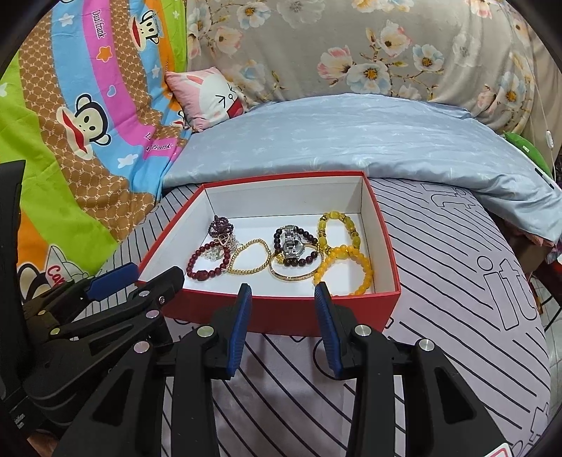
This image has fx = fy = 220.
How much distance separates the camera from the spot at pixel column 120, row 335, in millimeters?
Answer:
roughly 66 mm
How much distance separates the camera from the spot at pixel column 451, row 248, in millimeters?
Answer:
roughly 210 mm
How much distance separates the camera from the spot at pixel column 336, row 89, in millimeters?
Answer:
roughly 892 mm
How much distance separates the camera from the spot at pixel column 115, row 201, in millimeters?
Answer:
roughly 401 mm
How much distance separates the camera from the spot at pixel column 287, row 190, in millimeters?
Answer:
roughly 288 mm
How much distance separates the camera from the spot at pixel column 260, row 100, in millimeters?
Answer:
roughly 1012 mm
